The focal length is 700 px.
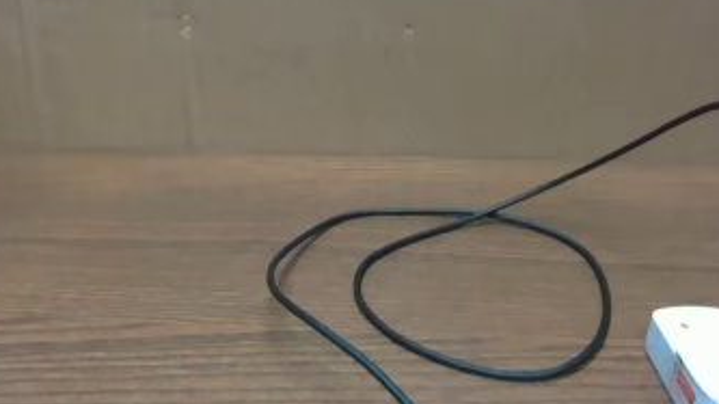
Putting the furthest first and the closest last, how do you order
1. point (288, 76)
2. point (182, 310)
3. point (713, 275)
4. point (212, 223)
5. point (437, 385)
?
point (288, 76) → point (212, 223) → point (713, 275) → point (182, 310) → point (437, 385)

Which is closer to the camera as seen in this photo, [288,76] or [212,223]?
[212,223]

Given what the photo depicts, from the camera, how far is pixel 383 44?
0.596 meters

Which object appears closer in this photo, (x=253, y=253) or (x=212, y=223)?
(x=253, y=253)

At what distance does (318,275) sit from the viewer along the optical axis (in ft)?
1.520

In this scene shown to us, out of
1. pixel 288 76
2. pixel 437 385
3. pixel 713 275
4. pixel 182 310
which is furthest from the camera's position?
pixel 288 76

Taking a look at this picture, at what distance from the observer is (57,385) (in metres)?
0.363

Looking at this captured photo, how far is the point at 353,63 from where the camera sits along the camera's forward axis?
604mm

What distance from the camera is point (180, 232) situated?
0.510m

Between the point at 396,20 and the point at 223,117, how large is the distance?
0.580 feet

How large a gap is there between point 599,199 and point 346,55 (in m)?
0.238

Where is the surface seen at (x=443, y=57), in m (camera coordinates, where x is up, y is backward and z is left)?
(0.123, -0.600, -0.070)

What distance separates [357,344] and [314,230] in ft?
0.424

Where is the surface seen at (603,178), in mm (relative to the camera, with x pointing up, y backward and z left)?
(20, -599, -202)

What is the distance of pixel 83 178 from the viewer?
0.589 meters

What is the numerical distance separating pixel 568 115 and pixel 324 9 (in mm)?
230

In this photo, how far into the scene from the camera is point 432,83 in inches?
24.01

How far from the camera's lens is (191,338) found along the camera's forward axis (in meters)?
0.400

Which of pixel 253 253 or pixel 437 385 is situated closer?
pixel 437 385

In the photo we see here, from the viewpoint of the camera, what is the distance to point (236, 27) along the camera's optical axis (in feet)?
1.948

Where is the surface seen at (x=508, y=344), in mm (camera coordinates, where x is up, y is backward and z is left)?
(-80, -404, -83)

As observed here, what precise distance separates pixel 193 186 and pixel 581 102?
339mm

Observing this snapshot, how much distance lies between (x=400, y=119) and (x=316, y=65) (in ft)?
0.291
